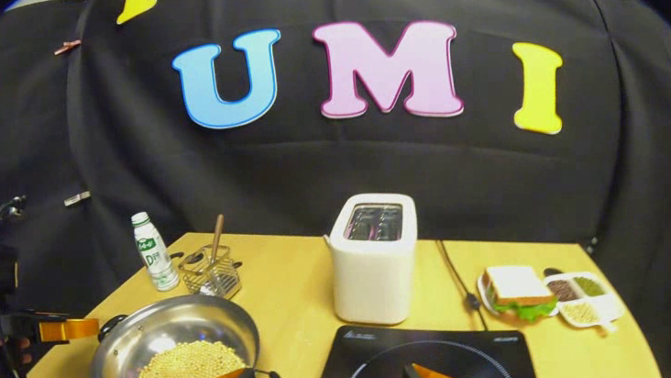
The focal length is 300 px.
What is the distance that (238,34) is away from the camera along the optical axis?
737 millimetres

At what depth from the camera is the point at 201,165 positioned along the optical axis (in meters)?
0.837

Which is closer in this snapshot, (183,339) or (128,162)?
(183,339)

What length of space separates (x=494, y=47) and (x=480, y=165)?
409 mm

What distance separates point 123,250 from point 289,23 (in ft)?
3.209

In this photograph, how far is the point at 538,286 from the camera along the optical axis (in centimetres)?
39.9

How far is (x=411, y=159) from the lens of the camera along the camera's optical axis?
0.792 meters

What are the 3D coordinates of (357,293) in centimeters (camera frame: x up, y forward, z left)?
(-17.8, 42.2, -3.5)

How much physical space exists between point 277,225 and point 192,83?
575mm

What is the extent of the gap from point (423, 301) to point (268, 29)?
34.65 inches

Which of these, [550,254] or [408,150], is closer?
[550,254]

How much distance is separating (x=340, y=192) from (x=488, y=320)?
56.1 centimetres

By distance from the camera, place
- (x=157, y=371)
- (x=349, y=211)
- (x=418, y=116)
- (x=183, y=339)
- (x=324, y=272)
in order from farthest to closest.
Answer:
1. (x=418, y=116)
2. (x=324, y=272)
3. (x=349, y=211)
4. (x=183, y=339)
5. (x=157, y=371)

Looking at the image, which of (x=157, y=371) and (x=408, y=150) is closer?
(x=157, y=371)

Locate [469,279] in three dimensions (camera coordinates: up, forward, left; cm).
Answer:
(-19.7, 53.0, -27.7)

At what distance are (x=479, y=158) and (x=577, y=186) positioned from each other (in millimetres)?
375

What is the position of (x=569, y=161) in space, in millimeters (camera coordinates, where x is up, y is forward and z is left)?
(141, 698, -717)

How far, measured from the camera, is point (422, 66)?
714 millimetres

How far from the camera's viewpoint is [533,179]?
73.7 cm

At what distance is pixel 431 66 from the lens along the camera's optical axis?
71.0 centimetres

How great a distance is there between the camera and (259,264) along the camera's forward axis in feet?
2.239

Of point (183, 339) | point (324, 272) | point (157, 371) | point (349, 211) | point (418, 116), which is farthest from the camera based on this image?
point (418, 116)

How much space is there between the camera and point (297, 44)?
742 mm
